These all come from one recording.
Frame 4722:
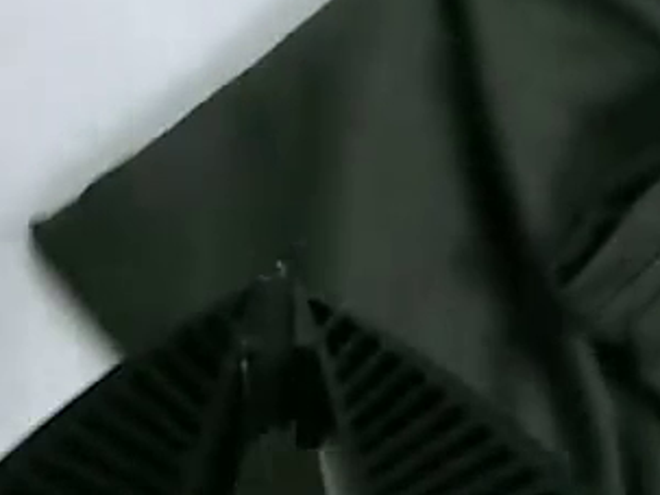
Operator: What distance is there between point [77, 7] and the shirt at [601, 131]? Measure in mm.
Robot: 132 mm
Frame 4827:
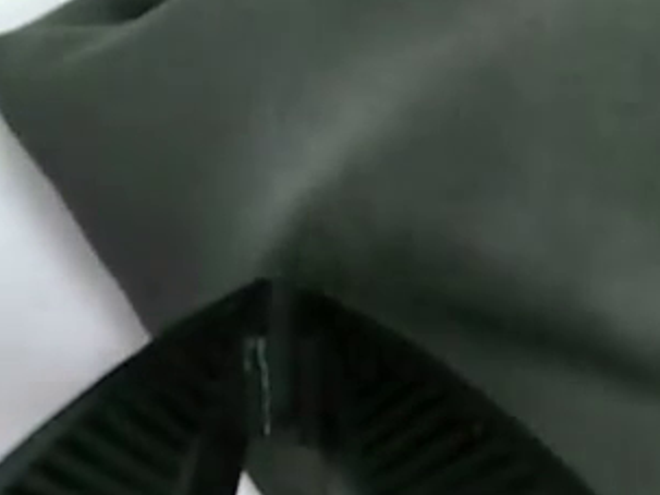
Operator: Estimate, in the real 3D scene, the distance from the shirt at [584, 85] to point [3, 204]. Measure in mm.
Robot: 74 mm
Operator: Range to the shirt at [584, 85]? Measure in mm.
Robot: 120 mm
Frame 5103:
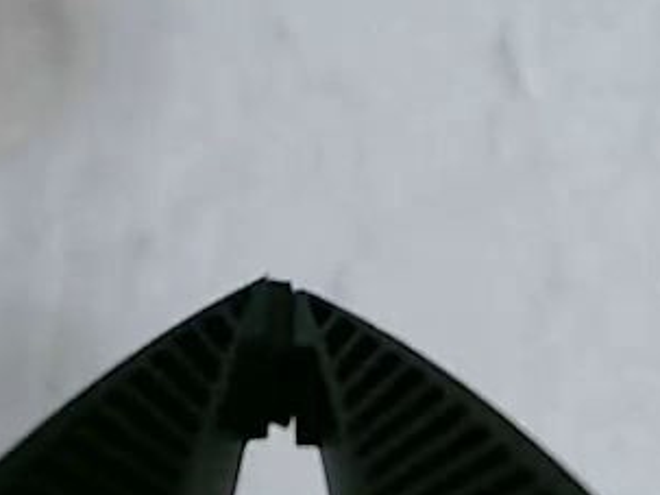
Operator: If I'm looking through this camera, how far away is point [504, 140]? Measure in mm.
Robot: 174 mm
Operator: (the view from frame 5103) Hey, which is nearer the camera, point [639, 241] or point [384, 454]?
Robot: point [384, 454]
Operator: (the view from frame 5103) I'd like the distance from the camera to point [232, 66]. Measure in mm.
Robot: 172 mm
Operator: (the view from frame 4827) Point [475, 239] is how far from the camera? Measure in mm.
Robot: 127 mm
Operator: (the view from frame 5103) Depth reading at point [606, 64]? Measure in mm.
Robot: 169 mm
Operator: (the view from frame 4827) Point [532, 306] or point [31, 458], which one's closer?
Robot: point [31, 458]
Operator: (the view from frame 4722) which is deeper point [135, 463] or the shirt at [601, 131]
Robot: the shirt at [601, 131]
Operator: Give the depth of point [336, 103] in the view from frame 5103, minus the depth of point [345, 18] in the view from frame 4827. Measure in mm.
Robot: 57 mm
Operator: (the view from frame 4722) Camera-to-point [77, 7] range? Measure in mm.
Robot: 242 mm
